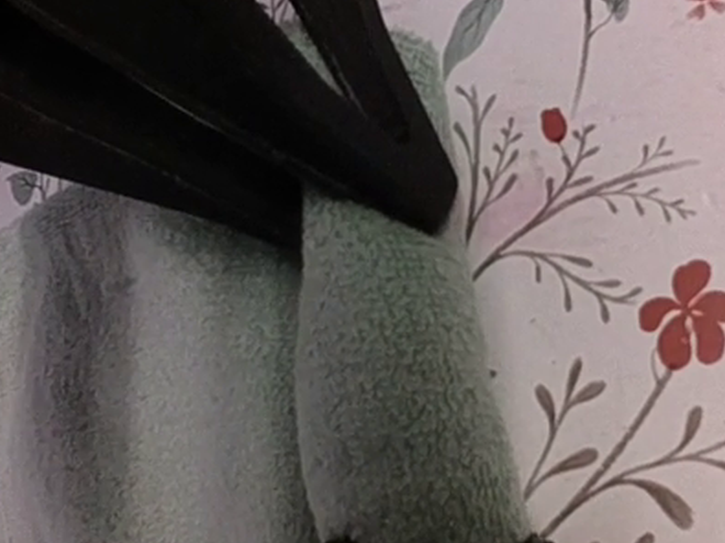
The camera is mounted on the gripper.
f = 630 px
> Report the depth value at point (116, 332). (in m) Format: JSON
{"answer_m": 0.152}
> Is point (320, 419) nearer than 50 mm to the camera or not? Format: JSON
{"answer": false}
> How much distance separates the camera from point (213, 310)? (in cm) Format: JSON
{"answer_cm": 13.7}
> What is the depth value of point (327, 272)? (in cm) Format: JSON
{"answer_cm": 10.3}
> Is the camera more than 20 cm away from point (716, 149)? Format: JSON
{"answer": false}
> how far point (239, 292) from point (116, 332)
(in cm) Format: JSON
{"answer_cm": 4.2}
